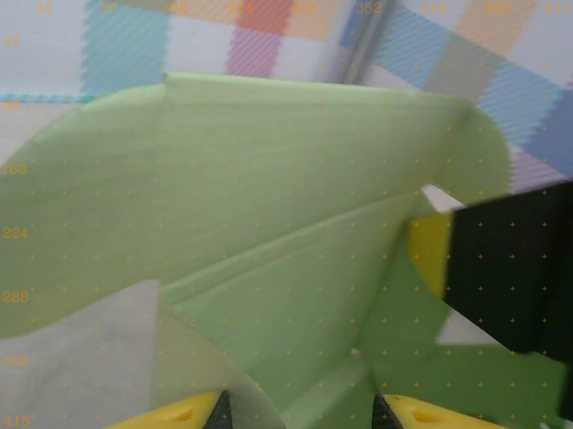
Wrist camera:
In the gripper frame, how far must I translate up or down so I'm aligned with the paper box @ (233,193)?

In the gripper frame, the vertical correction needed to align with the paper box @ (233,193) is 1.7 inches up.

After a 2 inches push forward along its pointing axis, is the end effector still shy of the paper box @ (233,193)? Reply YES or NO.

NO

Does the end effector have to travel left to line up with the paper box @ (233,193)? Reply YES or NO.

YES

